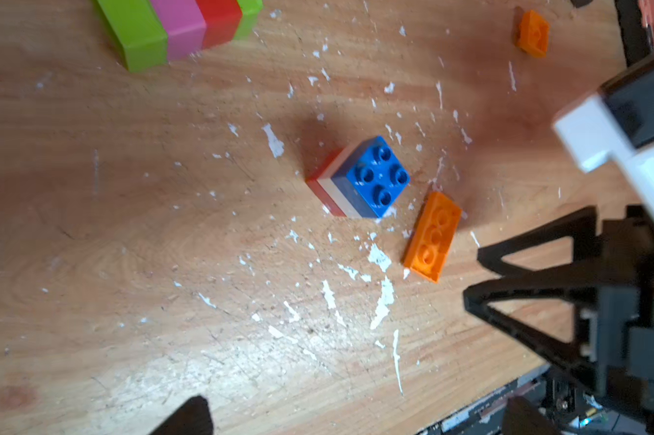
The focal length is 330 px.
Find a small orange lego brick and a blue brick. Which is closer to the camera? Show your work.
Small orange lego brick: at (430, 244), depth ≈ 26.8 cm
Blue brick: at (371, 179), depth ≈ 17.5 cm
Comparison: 17.5 < 26.8
Closer: blue brick
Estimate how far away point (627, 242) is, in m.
0.19
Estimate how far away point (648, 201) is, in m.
0.17
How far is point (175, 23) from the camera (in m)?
0.15
